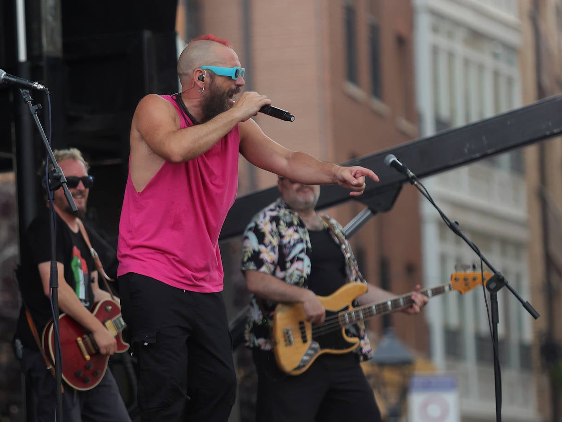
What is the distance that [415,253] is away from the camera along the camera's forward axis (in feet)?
173

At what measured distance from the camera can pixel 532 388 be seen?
58.0 meters

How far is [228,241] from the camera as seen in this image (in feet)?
49.3

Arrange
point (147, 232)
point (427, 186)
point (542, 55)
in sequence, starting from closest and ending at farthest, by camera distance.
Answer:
point (147, 232), point (427, 186), point (542, 55)

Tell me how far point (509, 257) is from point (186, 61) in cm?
5123

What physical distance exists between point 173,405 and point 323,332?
3468 millimetres

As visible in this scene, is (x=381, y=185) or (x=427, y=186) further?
(x=427, y=186)

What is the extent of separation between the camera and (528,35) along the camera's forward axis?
212 feet

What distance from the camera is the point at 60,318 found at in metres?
11.2

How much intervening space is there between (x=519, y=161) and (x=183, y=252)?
53.7m

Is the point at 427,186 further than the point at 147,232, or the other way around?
the point at 427,186

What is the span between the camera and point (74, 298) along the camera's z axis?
1112 centimetres

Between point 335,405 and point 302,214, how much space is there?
44.8 inches

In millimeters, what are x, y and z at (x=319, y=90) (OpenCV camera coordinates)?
(747, -2311, 42658)

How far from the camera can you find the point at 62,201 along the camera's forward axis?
1158 cm

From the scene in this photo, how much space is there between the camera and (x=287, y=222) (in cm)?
1246

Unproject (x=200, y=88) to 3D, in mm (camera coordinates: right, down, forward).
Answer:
(-341, -520, 9452)

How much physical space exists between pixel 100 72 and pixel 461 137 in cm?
225

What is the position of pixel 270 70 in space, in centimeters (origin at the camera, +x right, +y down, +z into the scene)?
(-20, -271, 4297)

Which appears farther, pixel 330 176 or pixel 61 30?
pixel 61 30

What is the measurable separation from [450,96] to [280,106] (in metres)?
15.1

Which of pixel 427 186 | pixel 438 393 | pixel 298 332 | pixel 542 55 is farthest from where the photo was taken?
pixel 542 55

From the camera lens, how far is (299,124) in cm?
4250
